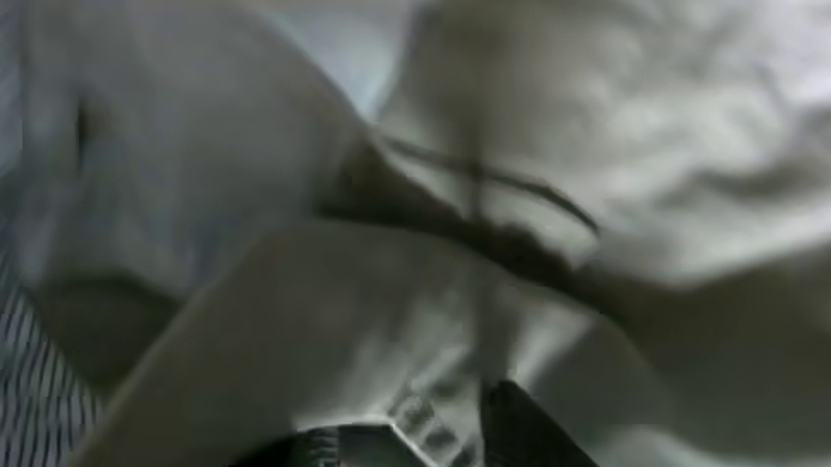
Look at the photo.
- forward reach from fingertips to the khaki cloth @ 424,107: 3.3 cm
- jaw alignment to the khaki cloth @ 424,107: Right 0.4 cm / up 4.3 cm
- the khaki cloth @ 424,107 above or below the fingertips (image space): Above
